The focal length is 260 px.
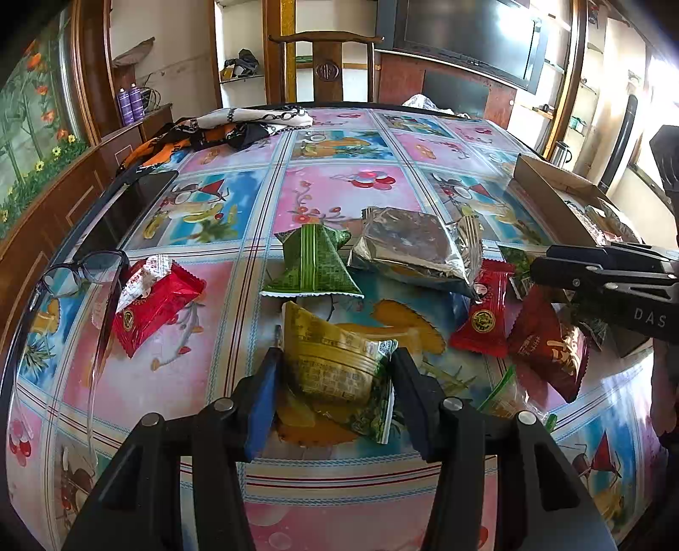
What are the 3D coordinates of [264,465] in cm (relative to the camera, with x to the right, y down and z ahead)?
(-3.3, 8.1, 9.4)

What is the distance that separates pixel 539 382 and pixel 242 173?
0.328 m

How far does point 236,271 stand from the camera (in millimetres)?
167

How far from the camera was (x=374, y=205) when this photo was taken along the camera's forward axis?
0.218 m

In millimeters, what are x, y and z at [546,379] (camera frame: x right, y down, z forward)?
(128, 58, 114)

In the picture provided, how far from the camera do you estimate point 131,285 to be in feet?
0.435

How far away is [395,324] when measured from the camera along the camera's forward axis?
5.69 inches

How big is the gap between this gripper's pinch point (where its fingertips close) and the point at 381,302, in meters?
0.043

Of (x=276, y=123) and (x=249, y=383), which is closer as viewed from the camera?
(x=249, y=383)

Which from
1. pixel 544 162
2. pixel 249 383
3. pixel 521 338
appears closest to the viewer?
pixel 249 383

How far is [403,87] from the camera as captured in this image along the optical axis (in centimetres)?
121.1

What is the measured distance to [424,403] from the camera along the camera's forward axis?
75 mm

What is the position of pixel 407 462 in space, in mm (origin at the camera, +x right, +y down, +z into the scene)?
(32, 81, 96)

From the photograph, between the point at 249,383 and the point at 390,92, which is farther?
the point at 390,92

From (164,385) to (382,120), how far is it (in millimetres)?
505

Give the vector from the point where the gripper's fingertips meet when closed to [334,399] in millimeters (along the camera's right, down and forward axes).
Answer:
(-1, 12, -31)

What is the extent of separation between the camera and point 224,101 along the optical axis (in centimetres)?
103.3

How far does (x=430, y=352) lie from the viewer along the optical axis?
13.3 centimetres

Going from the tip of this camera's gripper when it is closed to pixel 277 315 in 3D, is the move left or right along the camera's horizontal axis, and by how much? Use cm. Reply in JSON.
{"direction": "left", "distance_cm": 3.4}

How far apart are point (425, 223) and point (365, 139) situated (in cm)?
24.0

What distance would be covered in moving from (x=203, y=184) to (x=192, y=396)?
0.757 feet

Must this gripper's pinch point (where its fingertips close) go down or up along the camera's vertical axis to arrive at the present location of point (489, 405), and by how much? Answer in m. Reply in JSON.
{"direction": "down", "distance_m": 0.023}

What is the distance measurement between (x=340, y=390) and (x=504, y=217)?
0.796 ft

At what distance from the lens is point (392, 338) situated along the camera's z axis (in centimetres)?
13.8

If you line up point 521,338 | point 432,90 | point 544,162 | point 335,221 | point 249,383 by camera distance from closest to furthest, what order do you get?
point 249,383, point 521,338, point 335,221, point 544,162, point 432,90

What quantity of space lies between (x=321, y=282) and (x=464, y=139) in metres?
0.450
